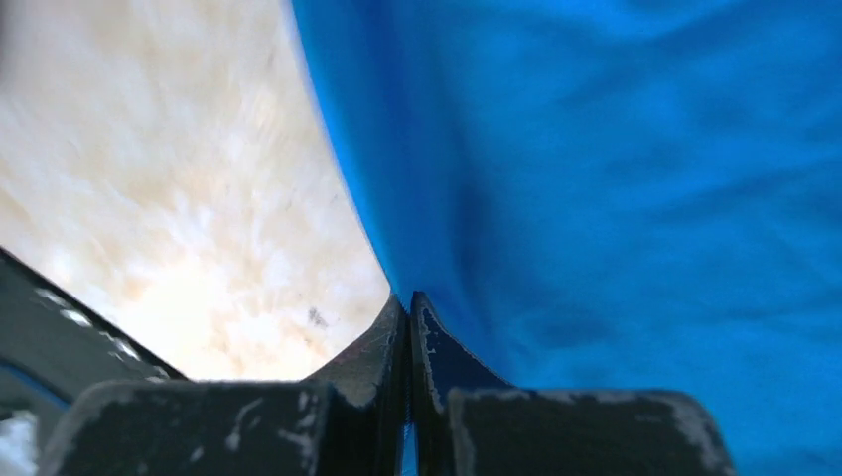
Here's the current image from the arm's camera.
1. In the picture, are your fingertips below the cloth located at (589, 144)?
yes
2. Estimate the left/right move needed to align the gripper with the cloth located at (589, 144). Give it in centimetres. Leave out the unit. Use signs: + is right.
+6.8
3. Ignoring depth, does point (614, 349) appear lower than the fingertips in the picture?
yes
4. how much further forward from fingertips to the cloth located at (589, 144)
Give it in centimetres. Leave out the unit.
5.3
